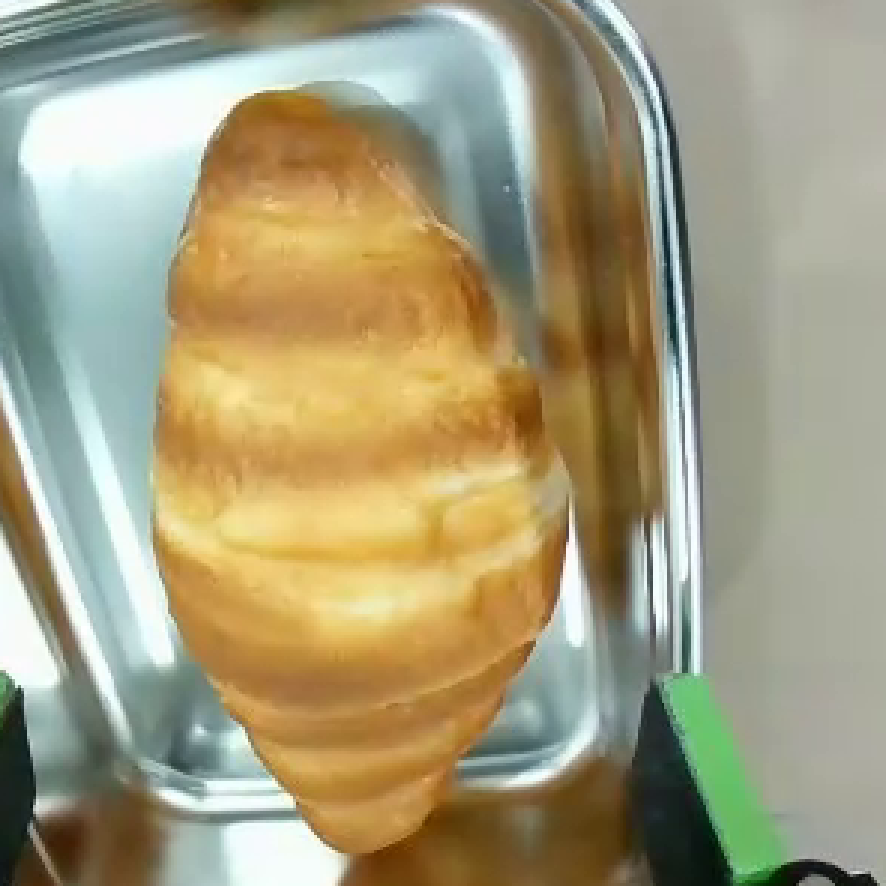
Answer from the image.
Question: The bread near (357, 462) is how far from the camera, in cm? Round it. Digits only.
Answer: 15

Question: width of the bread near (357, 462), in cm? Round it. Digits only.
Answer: 6

